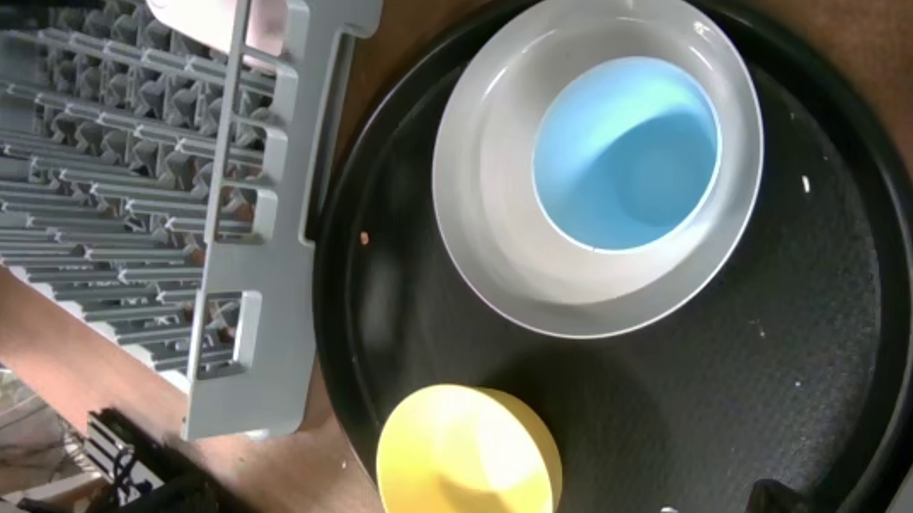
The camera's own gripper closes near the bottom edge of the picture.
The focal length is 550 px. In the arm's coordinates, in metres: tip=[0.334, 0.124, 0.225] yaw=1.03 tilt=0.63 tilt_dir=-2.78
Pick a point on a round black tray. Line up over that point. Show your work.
Round black tray: pixel (762, 387)
Spot straight below the gripper: (693, 348)
Error right in the image ≈ 0.034 m
Error up in the image ≈ -0.018 m
Image right, in the arm's axes = (cos(yaw), sin(yaw)) = (cos(1.03), sin(1.03)) = (0.515, 0.857)
Image up, in the arm's axes = (-sin(yaw), cos(yaw)) = (-0.857, 0.515)
Move = error right × image right + error up × image up = 0.034 × (0.515, 0.857) + (-0.018) × (-0.857, 0.515) = (0.033, 0.020) m
Goal = tip + move = (0.334, 0.124) + (0.033, 0.020) = (0.367, 0.144) m
Distance to move = √(0.033² + 0.020²) = 0.039 m
Already lined up (within 0.02 m)? 0.039 ≥ 0.02, so no
